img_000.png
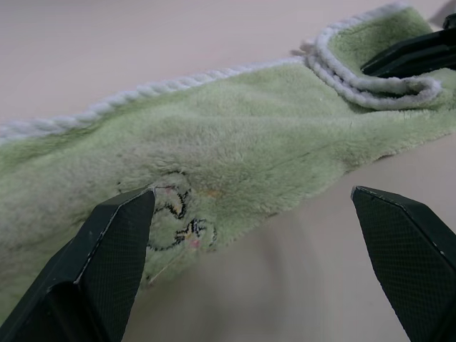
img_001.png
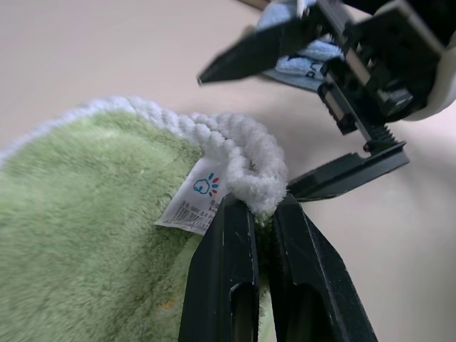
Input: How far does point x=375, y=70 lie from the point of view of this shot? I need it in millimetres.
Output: approximately 123 millimeters
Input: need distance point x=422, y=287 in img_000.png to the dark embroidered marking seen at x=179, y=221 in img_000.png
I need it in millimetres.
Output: approximately 86 millimeters
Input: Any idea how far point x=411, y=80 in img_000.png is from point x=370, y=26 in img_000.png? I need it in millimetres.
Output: approximately 70 millimeters
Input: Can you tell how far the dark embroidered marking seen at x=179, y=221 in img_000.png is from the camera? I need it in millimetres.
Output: approximately 120 millimeters
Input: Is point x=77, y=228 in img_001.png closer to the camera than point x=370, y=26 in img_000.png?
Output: yes
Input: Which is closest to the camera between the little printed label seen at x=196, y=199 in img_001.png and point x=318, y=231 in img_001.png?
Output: point x=318, y=231 in img_001.png
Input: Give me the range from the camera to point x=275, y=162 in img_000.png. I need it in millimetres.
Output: approximately 137 millimeters
